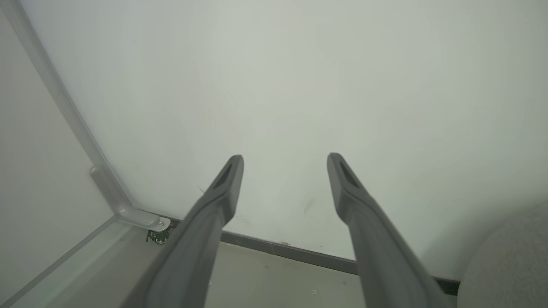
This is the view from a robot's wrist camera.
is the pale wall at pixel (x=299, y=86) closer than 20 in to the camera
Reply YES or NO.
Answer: YES.
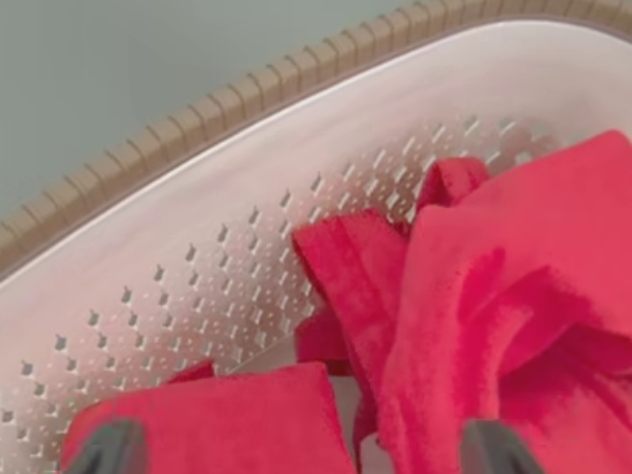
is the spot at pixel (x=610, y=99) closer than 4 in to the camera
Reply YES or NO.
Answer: NO.
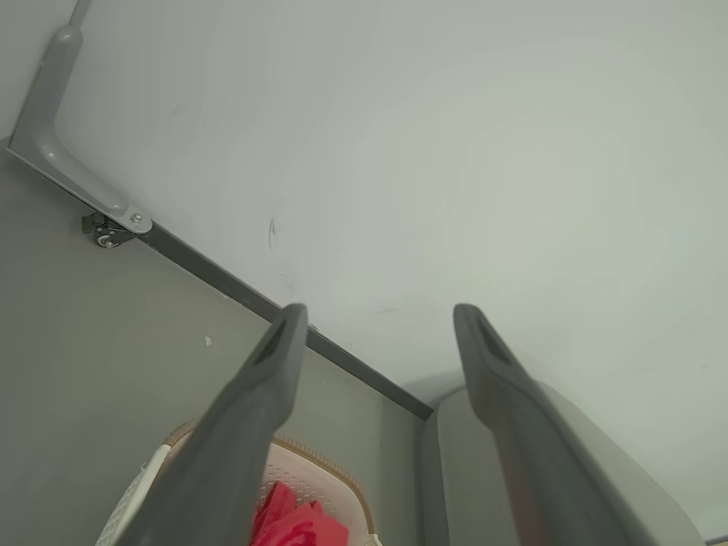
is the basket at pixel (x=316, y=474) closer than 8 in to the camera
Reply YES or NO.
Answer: NO.
